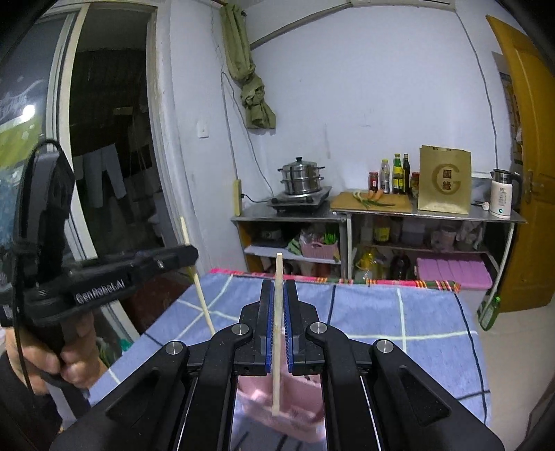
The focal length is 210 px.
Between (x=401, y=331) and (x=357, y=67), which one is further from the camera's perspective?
(x=357, y=67)

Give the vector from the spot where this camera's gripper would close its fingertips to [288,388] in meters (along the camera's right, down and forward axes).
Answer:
(0.015, 0.164, 0.092)

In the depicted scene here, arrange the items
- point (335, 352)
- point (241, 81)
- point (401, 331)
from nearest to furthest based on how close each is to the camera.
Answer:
point (335, 352) < point (401, 331) < point (241, 81)

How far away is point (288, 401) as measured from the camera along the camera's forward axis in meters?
0.237

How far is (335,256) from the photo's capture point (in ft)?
3.913

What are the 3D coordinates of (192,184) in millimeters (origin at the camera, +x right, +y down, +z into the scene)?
(-469, -271, 1115)

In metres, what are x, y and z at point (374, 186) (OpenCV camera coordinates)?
(0.662, -0.311, 1.305)

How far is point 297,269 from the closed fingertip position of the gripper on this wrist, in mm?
1468

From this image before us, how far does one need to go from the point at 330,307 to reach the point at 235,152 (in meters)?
1.225

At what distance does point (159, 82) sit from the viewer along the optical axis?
2.777 ft

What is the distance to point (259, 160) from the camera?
160.9 cm

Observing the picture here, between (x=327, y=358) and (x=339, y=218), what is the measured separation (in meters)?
1.051

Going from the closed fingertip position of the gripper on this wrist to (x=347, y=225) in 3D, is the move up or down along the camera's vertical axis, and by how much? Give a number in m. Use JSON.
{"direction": "up", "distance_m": 0.075}

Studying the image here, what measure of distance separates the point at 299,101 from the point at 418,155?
921 mm

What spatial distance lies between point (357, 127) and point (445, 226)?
0.899 meters

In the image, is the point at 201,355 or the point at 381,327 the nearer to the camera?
the point at 201,355

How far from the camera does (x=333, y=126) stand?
131.8cm

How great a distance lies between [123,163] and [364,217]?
9.473ft

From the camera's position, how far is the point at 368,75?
1040mm

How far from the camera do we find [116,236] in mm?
2462

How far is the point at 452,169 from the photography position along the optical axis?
2.281 ft

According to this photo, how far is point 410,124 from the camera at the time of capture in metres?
1.050

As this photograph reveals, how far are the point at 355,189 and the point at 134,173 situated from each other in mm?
2845

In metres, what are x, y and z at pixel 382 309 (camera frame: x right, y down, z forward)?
(0.241, 0.173, 0.420)

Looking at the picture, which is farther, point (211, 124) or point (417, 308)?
point (211, 124)

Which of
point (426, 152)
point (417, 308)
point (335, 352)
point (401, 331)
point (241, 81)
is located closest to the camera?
point (335, 352)

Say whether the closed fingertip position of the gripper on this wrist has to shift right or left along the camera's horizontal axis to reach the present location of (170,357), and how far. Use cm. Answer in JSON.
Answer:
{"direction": "left", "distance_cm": 3.9}
